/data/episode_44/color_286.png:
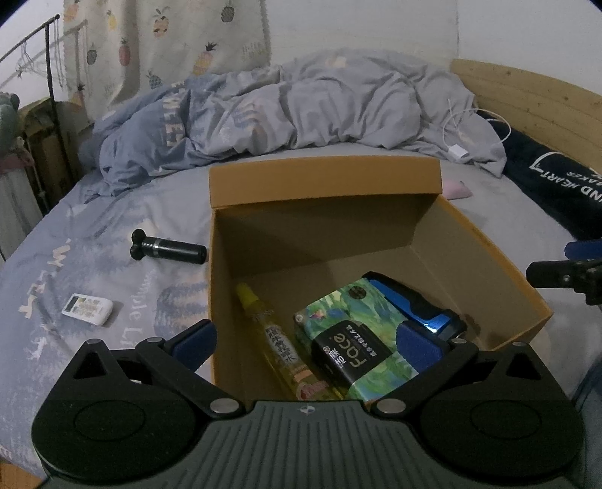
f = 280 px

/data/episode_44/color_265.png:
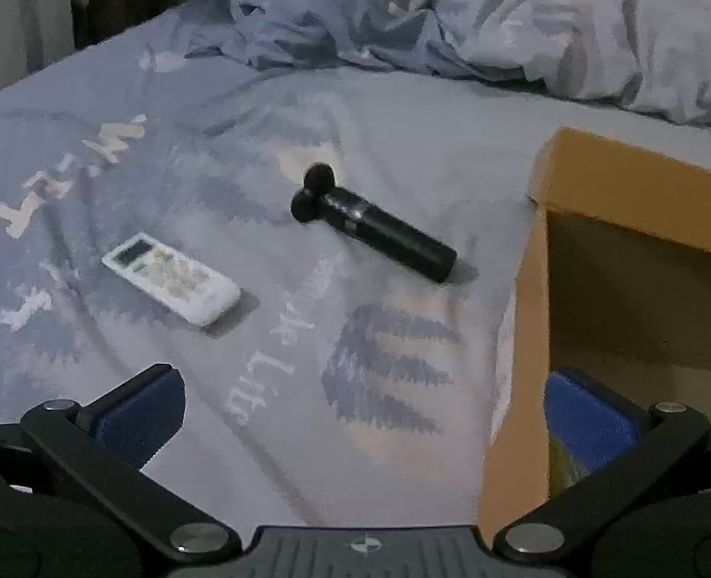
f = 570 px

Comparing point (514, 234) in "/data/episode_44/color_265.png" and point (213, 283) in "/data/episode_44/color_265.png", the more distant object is point (514, 234) in "/data/episode_44/color_265.png".
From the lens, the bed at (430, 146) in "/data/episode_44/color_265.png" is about 60.4 centimeters away.
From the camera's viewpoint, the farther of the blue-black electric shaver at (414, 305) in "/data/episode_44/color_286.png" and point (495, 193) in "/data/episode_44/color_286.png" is point (495, 193) in "/data/episode_44/color_286.png".
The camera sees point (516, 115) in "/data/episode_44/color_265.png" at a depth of 69.6 centimeters.
